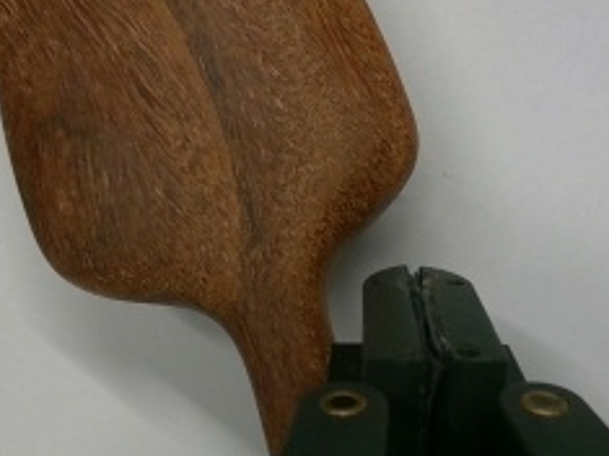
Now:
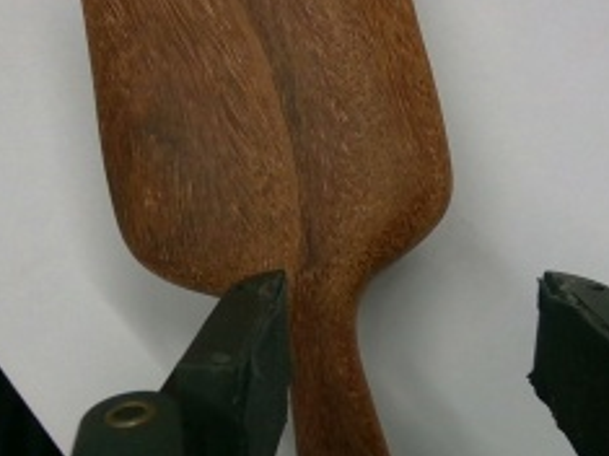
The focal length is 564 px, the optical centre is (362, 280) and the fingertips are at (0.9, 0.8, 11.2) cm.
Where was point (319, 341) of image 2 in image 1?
[281, 332]
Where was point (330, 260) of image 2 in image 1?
[280, 233]
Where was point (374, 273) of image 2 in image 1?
[339, 243]
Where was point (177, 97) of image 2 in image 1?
[82, 82]
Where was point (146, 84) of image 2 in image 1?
[47, 76]
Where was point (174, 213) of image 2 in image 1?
[92, 211]
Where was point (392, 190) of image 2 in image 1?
[343, 143]
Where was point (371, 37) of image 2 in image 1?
out of view
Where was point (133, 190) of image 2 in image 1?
[45, 195]
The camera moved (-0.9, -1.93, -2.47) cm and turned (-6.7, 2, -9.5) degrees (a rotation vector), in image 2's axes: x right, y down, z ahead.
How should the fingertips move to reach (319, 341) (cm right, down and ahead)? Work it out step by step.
In image 1: (281, 332)
Lens distortion: small
Corrected for the turn = (281, 332) rotated by (6.7, -2, 9.5) degrees = (259, 251)
Shift in y = 251 - 341 = -90 px
Pixels from centre = 251 - 280 = -29 px
Depth = (focal length * move down - pixels from centre * move ahead) / shift = (564 * (-1.93) - (-29) * (-2.47)) / (-90) = (-1088.52 - 71.63) / (-90) = -1160.15 / (-90) = 12.9 cm
Right of the camera = (x - centre x) * depth / focal length = (319 - 362) * 12.9 / 564 = -1.0 cm
Down from the camera = (y - centre y) * depth / focal length = (341 - 280) * 12.9 / 564 = 1.4 cm
Offset = (right, down, depth) - fingertips = (-1.0, 1.4, 12.9) - (0.9, 0.8, 11.2) = (-1.9, 0.6, 1.7) cm
Between the fingers? maybe
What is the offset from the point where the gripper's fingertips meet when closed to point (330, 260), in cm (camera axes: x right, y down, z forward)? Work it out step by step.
In image 1: (280, 233)
Lens distortion: small
Corrected for the turn = (280, 233) rotated by (6.7, -2, 9.5) degrees = (273, 150)
Shift in y = 150 - 260 = -110 px
Pixels from centre = 150 - 280 = -130 px
Depth = (focal length * move down - pixels from centre * move ahead) / shift = (564 * (-1.93) - (-130) * (-2.47)) / (-110) = (-1088.52 - 321.1) / (-110) = -1409.62 / (-110) = 12.8 cm
Right of the camera = (x - centre x) * depth / focal length = (330 - 362) * 12.8 / 564 = -0.7 cm
Down from the camera = (y - centre y) * depth / focal length = (260 - 280) * 12.8 / 564 = -0.5 cm
Offset = (right, down, depth) - fingertips = (-0.7, -0.5, 12.8) - (0.9, 0.8, 11.2) = (-1.6, -1.3, 1.6) cm
Between the fingers? no
